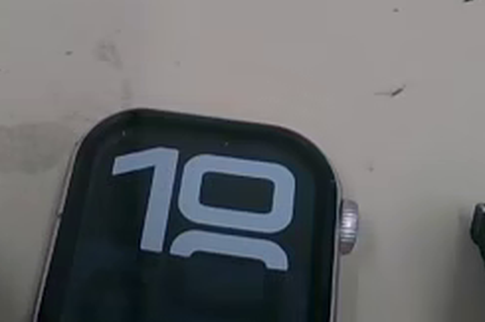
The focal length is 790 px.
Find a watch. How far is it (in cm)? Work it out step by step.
Location: (204, 230)
Opposite edges: (51, 243), (336, 296)
Span in pixels = sqrt((336 - 51)^2 + (296 - 243)^2) = 290 px
True span: about 3.6 cm
Depth = focal length * true span / span in pixels = 790 * 3.6 / 290 = 9.8 cm
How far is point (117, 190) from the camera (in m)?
0.103
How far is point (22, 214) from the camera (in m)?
0.110
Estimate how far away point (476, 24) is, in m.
0.128
